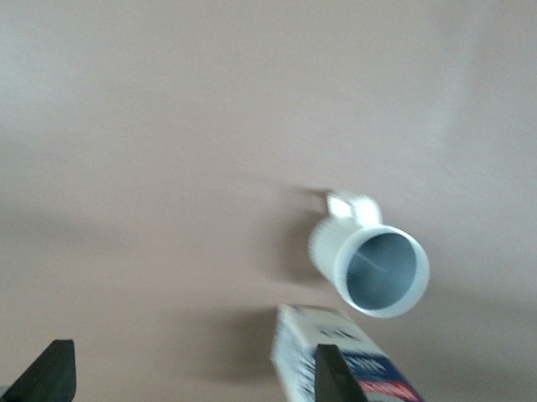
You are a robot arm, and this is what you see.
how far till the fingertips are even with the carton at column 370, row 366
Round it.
Roughly 18 cm
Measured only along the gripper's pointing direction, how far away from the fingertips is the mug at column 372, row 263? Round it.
Roughly 29 cm
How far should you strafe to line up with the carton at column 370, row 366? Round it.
14 cm right
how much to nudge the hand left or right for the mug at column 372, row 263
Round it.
18 cm right
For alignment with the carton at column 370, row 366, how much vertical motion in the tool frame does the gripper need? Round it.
9 cm down
